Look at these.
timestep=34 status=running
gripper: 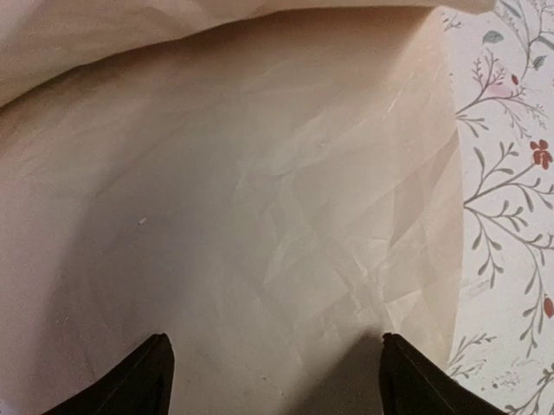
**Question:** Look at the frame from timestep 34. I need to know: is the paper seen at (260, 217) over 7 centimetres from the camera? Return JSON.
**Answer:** {"estimate": true}

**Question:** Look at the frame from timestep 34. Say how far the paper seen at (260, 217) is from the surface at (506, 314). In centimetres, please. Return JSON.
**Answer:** {"estimate_cm": 11.3}

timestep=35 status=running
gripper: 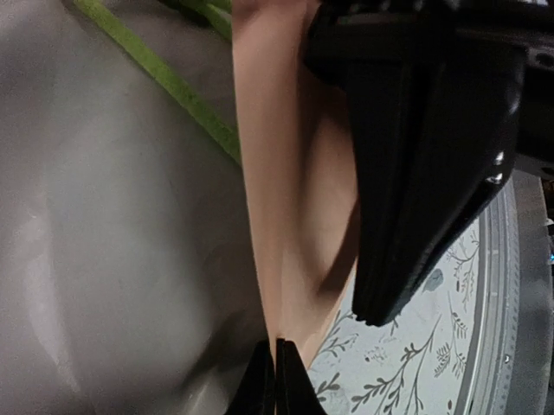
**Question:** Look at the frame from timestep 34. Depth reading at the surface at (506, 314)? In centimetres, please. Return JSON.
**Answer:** {"estimate_cm": 9.1}

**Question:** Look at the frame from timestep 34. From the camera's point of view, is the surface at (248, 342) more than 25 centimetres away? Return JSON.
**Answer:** {"estimate": false}

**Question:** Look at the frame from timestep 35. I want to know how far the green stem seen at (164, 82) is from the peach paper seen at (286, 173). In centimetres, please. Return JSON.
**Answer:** {"estimate_cm": 5.9}

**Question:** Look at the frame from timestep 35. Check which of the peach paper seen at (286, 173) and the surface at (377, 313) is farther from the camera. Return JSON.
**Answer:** {"estimate": "peach paper seen at (286, 173)"}

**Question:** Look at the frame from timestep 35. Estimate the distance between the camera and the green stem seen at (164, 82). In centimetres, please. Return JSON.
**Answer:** {"estimate_cm": 10.2}

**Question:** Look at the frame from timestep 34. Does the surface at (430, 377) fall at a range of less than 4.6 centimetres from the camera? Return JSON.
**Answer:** {"estimate": false}

